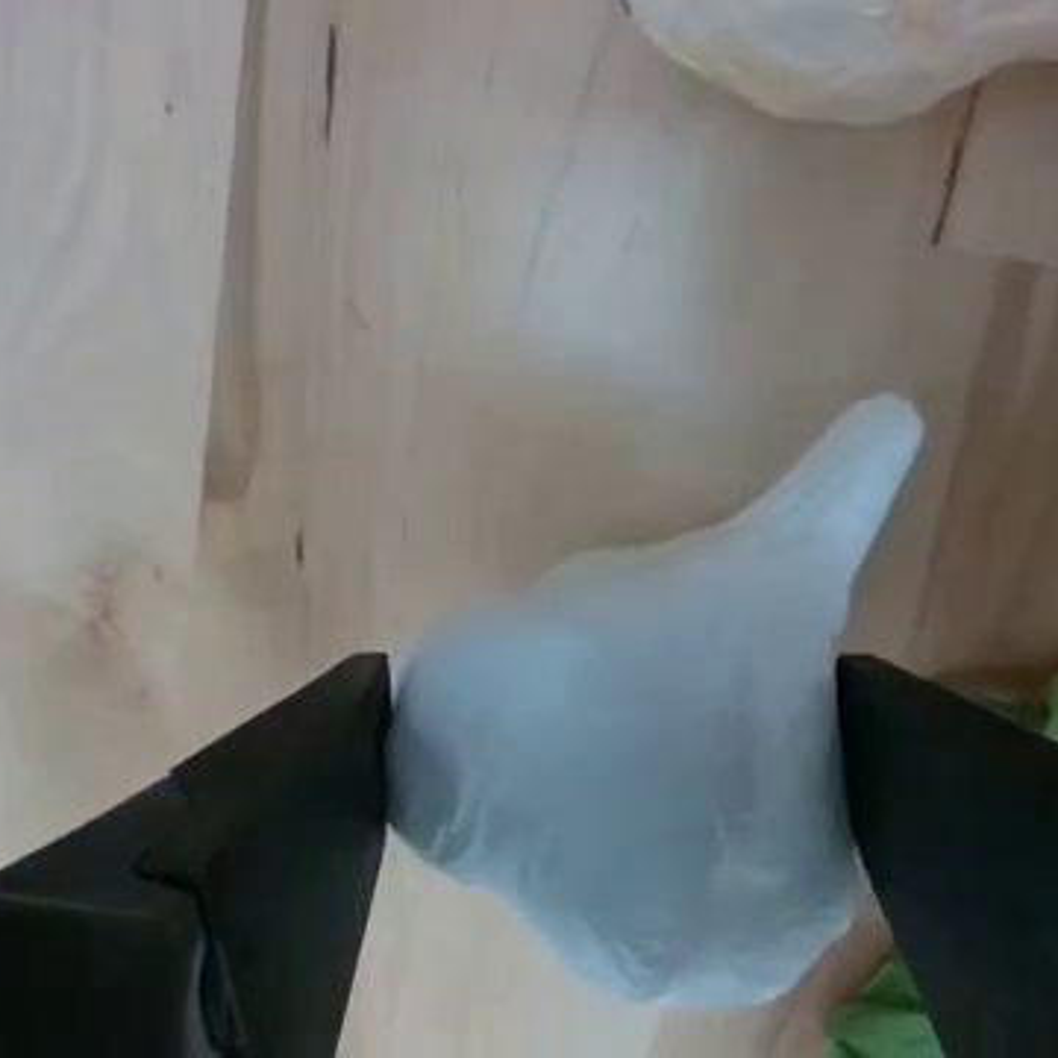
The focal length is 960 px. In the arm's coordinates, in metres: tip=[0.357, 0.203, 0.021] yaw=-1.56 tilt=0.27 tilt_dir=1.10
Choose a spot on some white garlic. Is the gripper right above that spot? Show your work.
White garlic: at (650, 747)
Going straight down, the gripper lands at: (614, 705)
Error right in the image ~ 0.005 m
Error up in the image ~ -0.001 m
Image right, in the arm's axes = (cos(yaw), sin(yaw)) = (cos(-1.56), sin(-1.56)) = (0.011, -1.000)
Image up, in the arm's axes = (-sin(yaw), cos(yaw)) = (1.000, 0.011)
Move = error right * image right + error up * image up = 0.005 * (0.011, -1.000) + (-0.001) * (1.000, 0.011) = (-0.001, -0.005) m
New position = tip + move = (0.357, 0.203) + (-0.001, -0.005) = (0.356, 0.198) m
Length of the move = sqrt((-0.001)**2 + (-0.005)**2) = 0.005 m
Lined up (within 0.02 m)? 0.005 < 0.02, so yes
